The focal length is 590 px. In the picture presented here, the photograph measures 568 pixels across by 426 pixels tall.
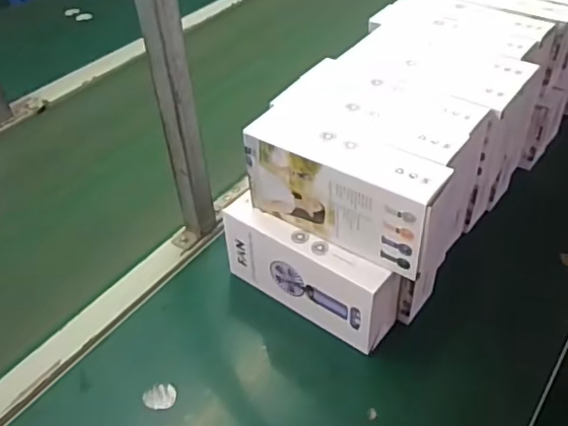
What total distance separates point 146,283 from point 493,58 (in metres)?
0.45

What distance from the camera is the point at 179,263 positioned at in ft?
2.25

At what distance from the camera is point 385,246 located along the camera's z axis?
52.9 cm

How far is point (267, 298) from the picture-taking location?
2.138 ft

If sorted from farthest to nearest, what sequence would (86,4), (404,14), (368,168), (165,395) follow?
1. (86,4)
2. (404,14)
3. (165,395)
4. (368,168)

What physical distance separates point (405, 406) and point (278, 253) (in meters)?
0.19

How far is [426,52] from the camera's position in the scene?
0.64m

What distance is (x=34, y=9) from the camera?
3.929ft

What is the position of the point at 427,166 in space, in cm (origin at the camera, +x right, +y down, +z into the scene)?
(12.2, -3.9, 49.9)

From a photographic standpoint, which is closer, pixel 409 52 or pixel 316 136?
pixel 316 136

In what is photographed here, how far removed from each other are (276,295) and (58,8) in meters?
0.89

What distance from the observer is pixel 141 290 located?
660 millimetres

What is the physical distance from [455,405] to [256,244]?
24.7cm

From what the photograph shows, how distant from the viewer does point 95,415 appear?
0.56m

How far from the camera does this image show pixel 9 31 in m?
1.18

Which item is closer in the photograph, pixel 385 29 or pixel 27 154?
pixel 385 29

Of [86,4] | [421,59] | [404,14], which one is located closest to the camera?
[421,59]

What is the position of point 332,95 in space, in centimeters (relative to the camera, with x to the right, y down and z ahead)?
(4.8, -11.8, 59.0)

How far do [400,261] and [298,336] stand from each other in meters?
0.16

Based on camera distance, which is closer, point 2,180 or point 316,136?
point 316,136

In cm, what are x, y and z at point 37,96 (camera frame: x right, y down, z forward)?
(-40.4, -19.0, 96.1)

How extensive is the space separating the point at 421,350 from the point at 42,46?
3.322 ft

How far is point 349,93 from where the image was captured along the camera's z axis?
23.29 inches
